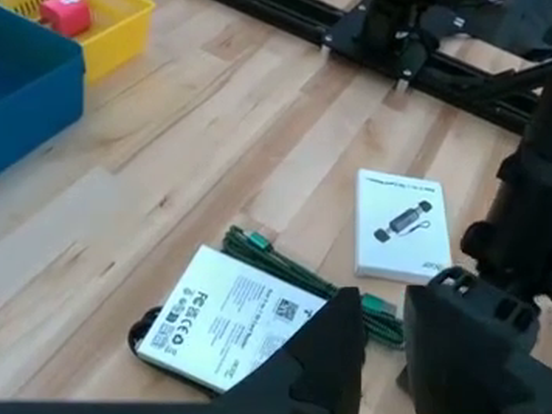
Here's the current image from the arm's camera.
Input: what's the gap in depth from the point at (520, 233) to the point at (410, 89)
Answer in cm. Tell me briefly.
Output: Just about 37.3 centimetres.
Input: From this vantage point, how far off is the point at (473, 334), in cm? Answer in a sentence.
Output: The point at (473, 334) sits about 7.6 centimetres away.
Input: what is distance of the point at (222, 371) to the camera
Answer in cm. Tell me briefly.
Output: 32.0 centimetres from the camera.
